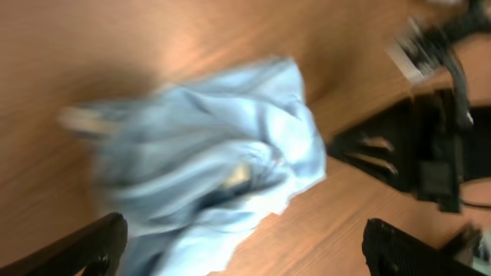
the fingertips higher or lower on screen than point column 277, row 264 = higher
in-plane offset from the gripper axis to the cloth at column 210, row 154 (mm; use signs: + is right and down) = [-33, 46]
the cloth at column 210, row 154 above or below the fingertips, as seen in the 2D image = above
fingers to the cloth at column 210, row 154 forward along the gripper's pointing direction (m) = 0.136
